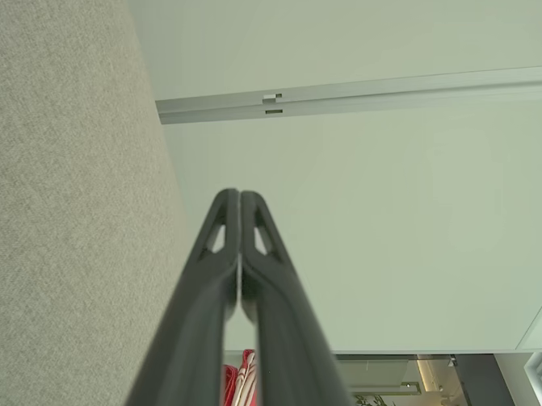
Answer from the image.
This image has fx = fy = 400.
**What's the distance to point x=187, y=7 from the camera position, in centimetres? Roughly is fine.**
It's 62 centimetres away.

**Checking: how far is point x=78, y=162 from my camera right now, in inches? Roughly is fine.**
9 inches from the camera.

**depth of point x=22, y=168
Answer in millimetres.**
Estimated at 179 millimetres.

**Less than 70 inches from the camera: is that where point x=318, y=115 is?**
yep

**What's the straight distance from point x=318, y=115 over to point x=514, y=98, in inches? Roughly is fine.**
Somewhere around 14 inches.

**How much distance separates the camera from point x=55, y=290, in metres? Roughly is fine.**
Somewhere near 0.21 metres.

